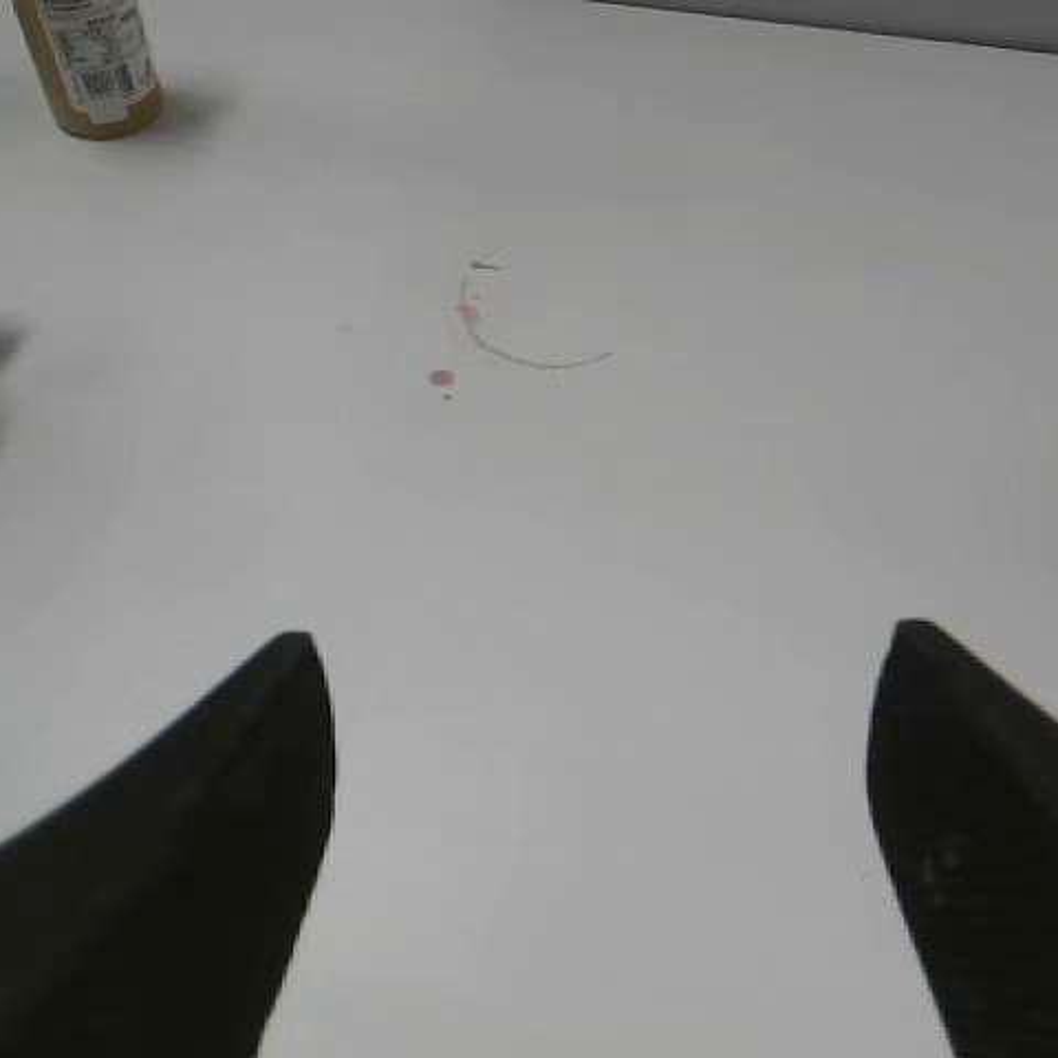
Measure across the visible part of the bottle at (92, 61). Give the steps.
Real size ≈ 4.9 cm
Edges: (40, 76), (149, 46)
Apparent size = √((149 − 40)² + (76 − 46)²) = 113 px
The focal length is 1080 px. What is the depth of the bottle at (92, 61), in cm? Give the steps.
Depth = focal length × real size ÷ apparent size = 1080 × 4.9 ÷ 113 = 46.8 cm
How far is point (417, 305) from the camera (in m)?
0.463
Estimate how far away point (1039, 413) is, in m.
0.449
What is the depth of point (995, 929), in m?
0.092
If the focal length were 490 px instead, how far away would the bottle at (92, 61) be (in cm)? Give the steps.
Depth = focal length × real size ÷ apparent size = 490 × 4.9 ÷ 113 = 21.2 cm
